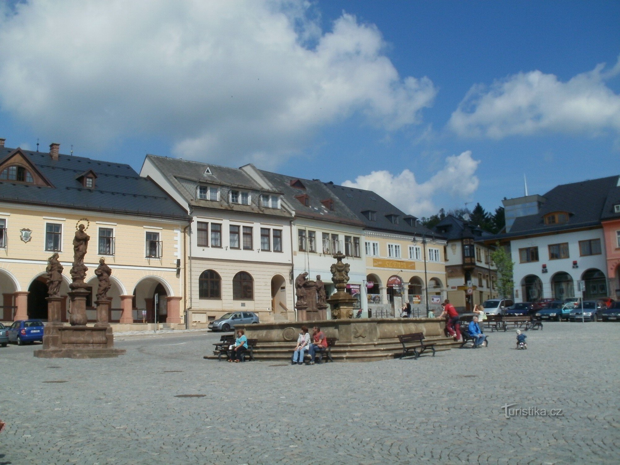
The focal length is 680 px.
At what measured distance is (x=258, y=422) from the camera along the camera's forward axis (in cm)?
1041

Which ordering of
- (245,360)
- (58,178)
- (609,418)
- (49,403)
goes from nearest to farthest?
(609,418), (49,403), (245,360), (58,178)

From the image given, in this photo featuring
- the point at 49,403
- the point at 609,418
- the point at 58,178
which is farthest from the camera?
the point at 58,178

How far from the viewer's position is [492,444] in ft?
27.9

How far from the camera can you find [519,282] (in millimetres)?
67562

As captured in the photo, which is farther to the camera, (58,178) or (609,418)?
(58,178)

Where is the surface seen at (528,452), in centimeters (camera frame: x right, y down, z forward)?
(259, 261, 802)

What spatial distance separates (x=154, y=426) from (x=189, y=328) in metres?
35.9

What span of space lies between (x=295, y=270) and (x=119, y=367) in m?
33.7

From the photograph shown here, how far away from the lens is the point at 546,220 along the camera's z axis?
66.7 meters

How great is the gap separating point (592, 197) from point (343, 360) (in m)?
52.5

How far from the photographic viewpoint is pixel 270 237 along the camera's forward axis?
5269 centimetres

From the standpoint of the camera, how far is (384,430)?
962 cm

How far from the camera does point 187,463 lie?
7.96 meters

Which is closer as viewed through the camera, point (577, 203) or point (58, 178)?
point (58, 178)

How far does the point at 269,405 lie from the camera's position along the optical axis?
1210cm

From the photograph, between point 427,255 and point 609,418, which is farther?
point 427,255

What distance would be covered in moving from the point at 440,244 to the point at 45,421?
59.4m

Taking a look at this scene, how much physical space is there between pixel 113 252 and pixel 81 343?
20.5 meters

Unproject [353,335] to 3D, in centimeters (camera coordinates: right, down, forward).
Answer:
(133, 316, 2077)

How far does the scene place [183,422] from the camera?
1057cm

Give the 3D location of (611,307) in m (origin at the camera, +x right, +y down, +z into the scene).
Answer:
(19.72, 4.88, 44.31)

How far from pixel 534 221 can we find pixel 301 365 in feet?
176
